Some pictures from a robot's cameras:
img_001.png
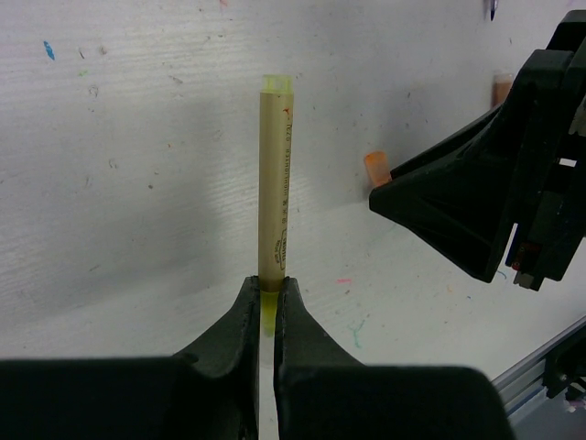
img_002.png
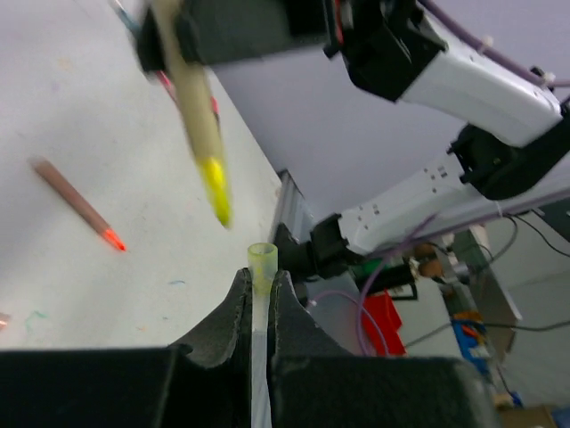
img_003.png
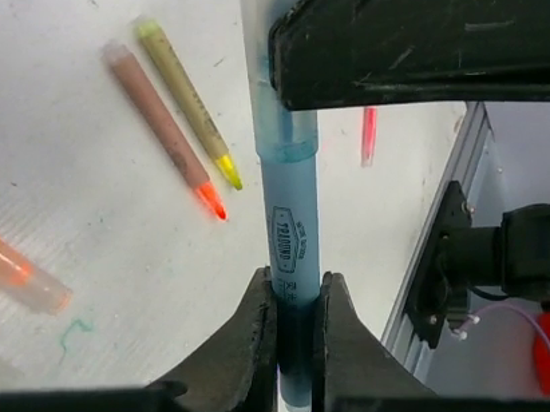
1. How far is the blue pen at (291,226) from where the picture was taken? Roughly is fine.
109 mm
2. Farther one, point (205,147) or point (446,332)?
point (446,332)
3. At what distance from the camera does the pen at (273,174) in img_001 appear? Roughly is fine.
124 mm
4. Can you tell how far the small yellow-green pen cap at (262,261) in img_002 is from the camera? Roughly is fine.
135 mm
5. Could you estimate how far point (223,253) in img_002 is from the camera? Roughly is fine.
488 mm
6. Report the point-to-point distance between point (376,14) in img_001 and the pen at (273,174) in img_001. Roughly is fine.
134 mm
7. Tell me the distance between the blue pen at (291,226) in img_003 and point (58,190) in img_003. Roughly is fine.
157 mm
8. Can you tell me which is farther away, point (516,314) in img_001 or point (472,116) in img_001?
point (516,314) in img_001
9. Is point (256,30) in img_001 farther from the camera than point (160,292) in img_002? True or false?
false
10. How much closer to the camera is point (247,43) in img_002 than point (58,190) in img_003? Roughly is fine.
115 mm
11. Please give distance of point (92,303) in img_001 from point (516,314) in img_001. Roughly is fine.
388 mm
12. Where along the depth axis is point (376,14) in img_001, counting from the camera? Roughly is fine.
197 mm
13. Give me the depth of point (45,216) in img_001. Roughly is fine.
150 mm
